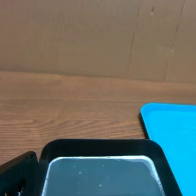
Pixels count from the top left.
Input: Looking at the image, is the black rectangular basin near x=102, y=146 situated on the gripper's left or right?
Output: left
